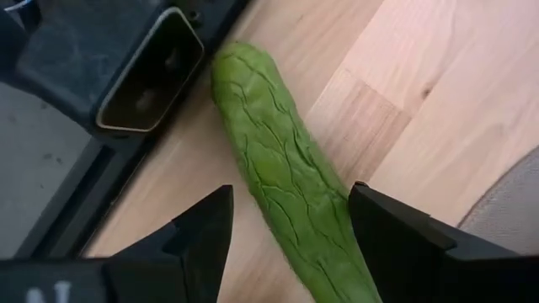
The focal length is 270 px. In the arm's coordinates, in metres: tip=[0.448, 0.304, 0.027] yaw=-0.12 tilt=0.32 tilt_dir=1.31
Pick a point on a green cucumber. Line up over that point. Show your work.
Green cucumber: at (286, 185)
Going straight down, the gripper lands at: (297, 196)
Gap right in the image ≈ -0.006 m
Gap up in the image ≈ 0.005 m
Image right, in the arm's axes = (cos(yaw), sin(yaw)) = (cos(-0.12), sin(-0.12)) = (0.993, -0.120)
Image up, in the arm's axes = (-sin(yaw), cos(yaw)) = (0.120, 0.993)
Move = gap right * image right + gap up * image up = -0.006 * (0.993, -0.120) + 0.005 * (0.120, 0.993) = (-0.005, 0.006) m
New position = tip + move = (0.448, 0.304) + (-0.005, 0.006) = (0.443, 0.310) m
Length of the move = sqrt((-0.005)^2 + 0.006^2) = 0.008 m
Lined up before the move (within 0.02 m)? 0.008 < 0.02, so yes
